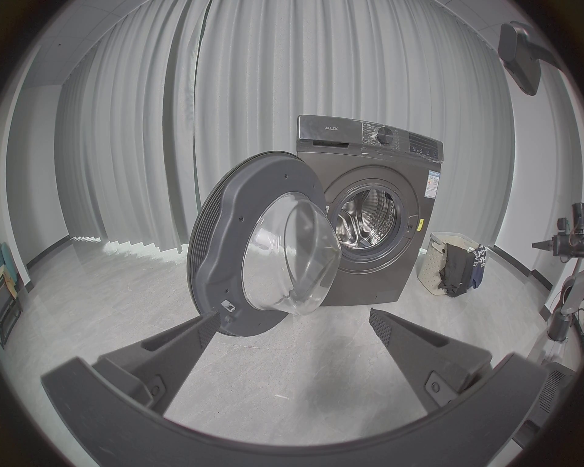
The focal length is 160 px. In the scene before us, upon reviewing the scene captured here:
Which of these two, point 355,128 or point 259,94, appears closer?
point 355,128

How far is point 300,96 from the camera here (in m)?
0.832

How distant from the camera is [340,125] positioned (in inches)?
17.56

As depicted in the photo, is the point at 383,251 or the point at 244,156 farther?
the point at 244,156

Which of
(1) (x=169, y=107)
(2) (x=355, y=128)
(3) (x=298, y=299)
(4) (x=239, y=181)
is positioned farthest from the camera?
(1) (x=169, y=107)

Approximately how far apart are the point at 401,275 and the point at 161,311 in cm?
127.9

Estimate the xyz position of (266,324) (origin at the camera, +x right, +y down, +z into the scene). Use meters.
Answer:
(-0.065, 0.234, 0.369)

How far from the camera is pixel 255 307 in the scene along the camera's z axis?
1.045ft

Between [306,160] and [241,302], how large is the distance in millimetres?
462

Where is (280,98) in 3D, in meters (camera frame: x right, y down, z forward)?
(-0.076, -0.874, 0.832)

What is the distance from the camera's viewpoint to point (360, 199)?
0.826 meters

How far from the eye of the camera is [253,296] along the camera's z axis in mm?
291

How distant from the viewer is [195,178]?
40.78 inches

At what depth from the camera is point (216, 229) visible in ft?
0.732

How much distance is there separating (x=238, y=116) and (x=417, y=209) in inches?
45.56

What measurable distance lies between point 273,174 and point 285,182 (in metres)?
0.041

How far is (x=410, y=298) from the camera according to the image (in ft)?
2.594

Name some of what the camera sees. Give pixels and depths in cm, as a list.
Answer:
- open door (255, 243): 27.1 cm
